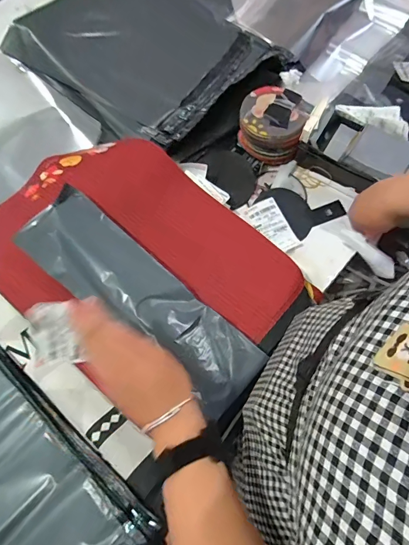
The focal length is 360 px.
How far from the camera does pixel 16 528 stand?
1.756ft

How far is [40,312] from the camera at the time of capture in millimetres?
443

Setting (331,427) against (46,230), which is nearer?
(331,427)

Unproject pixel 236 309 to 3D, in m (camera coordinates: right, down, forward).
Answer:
(0.057, 0.064, 0.627)

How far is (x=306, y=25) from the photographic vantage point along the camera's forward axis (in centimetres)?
104.9

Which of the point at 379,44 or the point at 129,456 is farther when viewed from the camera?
the point at 379,44

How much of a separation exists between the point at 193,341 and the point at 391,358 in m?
0.378

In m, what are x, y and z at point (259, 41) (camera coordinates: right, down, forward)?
(0.143, -0.592, 0.943)

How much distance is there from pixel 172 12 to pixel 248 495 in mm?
1160

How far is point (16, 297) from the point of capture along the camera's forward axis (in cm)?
63.0

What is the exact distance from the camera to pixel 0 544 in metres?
0.526

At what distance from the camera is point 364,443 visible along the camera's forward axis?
19.5cm

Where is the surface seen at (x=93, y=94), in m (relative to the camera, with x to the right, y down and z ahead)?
(-0.268, -0.431, 0.904)

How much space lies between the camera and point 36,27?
103.5 cm

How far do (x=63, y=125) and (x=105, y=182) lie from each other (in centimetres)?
29.0

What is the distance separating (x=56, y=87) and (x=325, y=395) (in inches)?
39.12

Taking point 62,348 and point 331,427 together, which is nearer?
point 331,427

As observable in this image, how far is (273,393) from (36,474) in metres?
0.409

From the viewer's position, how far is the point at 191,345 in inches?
22.20

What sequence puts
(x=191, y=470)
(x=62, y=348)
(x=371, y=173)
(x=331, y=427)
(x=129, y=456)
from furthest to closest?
1. (x=371, y=173)
2. (x=129, y=456)
3. (x=62, y=348)
4. (x=191, y=470)
5. (x=331, y=427)

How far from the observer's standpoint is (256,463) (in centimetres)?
43.3

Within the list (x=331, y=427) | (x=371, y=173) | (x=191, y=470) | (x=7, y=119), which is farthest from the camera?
(x=7, y=119)

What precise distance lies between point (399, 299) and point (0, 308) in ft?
2.026
